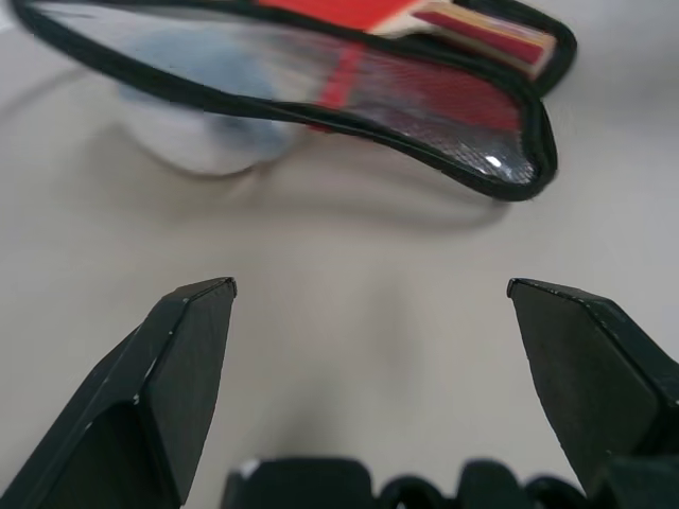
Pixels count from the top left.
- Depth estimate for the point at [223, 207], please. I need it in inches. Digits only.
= 7.5
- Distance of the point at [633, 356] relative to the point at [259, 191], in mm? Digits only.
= 164
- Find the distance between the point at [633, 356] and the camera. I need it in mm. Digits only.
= 64
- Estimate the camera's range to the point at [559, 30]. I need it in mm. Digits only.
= 274
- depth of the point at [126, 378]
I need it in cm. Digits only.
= 6.0
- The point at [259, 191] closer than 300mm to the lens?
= yes
